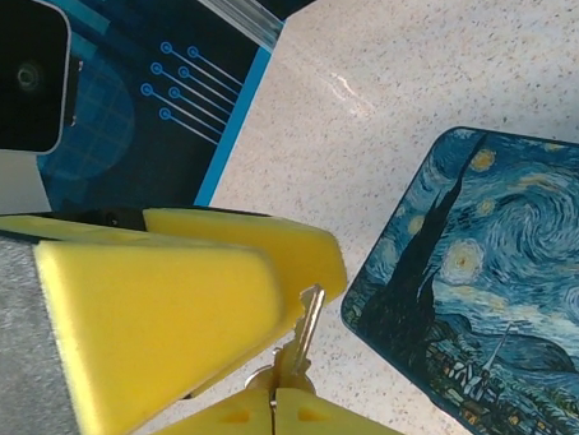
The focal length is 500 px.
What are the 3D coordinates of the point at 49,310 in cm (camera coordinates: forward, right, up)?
(7.4, -3.7, -1.4)

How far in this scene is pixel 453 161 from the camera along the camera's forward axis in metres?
0.273

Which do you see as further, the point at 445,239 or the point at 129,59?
the point at 129,59

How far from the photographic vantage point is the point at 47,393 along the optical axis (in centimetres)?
7.5

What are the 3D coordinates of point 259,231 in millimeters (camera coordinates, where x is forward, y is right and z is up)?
(130, -8, -4)

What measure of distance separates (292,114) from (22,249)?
561 mm

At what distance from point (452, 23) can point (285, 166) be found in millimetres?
225

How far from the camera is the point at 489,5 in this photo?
0.425 meters

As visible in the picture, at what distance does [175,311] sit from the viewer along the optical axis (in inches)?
3.12

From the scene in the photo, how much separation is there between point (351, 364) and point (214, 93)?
1.821 ft

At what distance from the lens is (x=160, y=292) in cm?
7.9

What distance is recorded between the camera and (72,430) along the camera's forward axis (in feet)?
0.242

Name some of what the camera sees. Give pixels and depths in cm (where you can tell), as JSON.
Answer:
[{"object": "key", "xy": [306, 328]}, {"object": "painted box", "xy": [520, 264], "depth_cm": 21.7}]

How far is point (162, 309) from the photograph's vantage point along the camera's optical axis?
0.079m

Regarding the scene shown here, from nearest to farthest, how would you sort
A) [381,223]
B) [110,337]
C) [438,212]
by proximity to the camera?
1. [110,337]
2. [438,212]
3. [381,223]

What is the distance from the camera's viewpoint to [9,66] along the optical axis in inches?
5.16

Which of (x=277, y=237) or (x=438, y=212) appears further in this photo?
(x=438, y=212)

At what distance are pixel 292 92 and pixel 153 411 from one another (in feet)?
1.977
